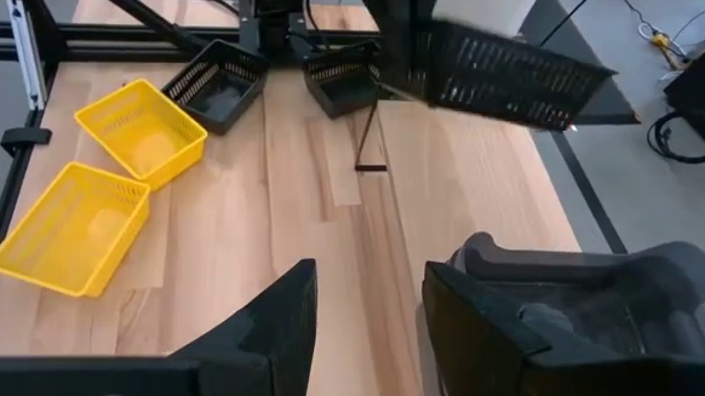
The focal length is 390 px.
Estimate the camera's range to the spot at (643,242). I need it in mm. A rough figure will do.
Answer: 1607
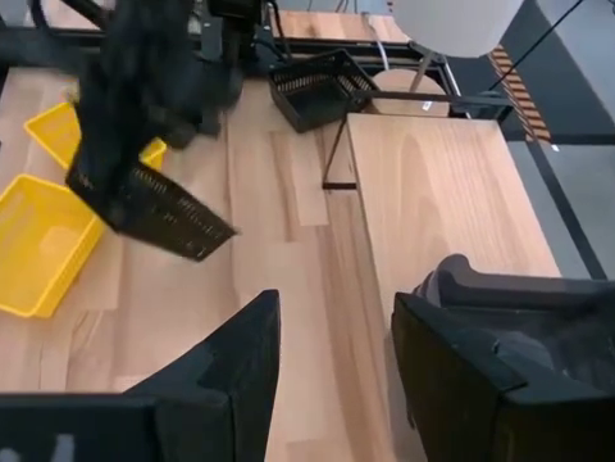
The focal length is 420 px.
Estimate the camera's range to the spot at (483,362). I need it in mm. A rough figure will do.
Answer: 67
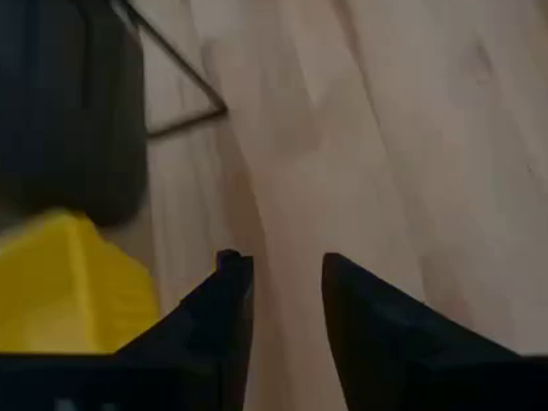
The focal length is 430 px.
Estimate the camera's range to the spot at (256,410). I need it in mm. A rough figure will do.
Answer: 340
